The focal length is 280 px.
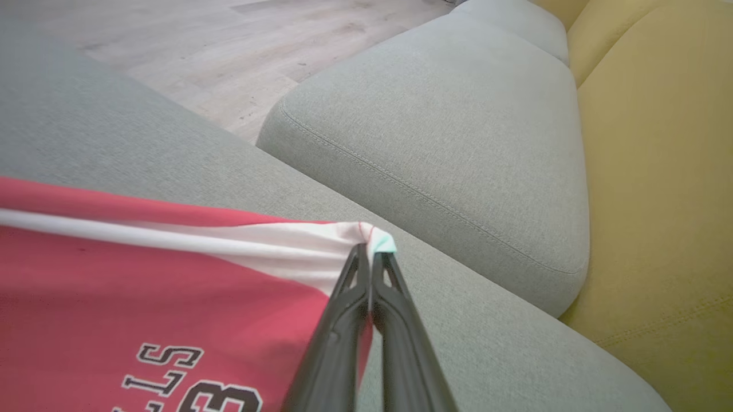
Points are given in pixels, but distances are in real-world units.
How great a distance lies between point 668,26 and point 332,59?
3.777ft

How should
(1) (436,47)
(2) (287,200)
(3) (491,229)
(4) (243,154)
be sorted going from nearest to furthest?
1. (2) (287,200)
2. (4) (243,154)
3. (3) (491,229)
4. (1) (436,47)

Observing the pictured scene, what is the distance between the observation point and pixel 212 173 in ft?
0.870

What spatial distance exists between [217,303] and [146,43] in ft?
4.478

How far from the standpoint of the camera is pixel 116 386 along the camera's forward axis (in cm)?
12.3

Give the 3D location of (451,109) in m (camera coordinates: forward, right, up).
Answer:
(0.486, 0.147, 0.208)

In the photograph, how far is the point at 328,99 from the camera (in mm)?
437

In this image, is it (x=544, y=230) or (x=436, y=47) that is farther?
(x=436, y=47)

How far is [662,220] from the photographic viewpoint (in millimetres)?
363

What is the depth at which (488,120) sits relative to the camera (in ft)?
1.634

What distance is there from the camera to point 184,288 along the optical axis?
14.6cm

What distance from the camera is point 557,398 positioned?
0.227 metres

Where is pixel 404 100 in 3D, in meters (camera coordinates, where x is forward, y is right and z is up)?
(0.467, 0.062, 0.214)

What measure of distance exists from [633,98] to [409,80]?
1.771 feet

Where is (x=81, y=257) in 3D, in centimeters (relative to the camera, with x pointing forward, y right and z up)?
(14.6, -15.3, -1.5)

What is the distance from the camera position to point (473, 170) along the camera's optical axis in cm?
41.3

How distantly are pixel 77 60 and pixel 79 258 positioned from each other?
35.2 cm

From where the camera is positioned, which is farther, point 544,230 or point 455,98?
point 455,98

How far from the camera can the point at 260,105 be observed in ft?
3.147

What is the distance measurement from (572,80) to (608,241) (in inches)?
30.84

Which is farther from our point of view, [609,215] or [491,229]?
[609,215]

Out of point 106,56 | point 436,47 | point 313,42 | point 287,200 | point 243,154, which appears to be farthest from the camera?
point 313,42

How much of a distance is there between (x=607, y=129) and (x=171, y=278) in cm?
87.6
